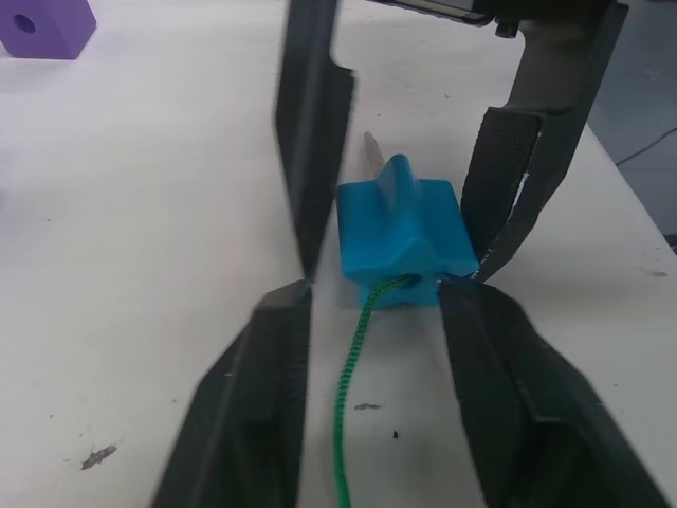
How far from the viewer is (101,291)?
4.71 inches

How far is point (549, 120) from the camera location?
0.293 feet

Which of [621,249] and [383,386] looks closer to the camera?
[383,386]

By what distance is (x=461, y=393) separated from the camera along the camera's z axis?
0.081 metres

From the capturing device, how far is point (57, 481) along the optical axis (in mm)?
93

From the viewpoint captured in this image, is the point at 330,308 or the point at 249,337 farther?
the point at 330,308

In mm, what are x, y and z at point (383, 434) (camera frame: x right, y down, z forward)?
(11, 43, 99)

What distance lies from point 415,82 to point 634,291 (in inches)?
4.60

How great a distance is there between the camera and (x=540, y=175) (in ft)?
0.309

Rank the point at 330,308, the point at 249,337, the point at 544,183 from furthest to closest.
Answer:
the point at 330,308 > the point at 544,183 > the point at 249,337

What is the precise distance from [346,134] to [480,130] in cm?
3.8

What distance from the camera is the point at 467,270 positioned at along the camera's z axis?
101 millimetres

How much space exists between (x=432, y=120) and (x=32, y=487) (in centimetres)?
16.6

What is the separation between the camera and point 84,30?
0.188 m

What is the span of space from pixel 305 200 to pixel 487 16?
61 mm

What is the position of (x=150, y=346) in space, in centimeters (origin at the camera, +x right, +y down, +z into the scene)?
(-5.0, 2.5, 11.1)

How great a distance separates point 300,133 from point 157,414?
0.246 feet

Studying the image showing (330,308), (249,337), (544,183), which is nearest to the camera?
(249,337)

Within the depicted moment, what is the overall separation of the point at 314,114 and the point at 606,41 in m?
0.062

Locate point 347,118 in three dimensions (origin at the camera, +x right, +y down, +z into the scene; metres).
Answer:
(0.002, -0.028, 0.087)

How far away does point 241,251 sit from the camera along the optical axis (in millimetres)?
128

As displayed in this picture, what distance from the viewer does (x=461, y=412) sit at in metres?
0.082

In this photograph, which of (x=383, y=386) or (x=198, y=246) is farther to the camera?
(x=198, y=246)
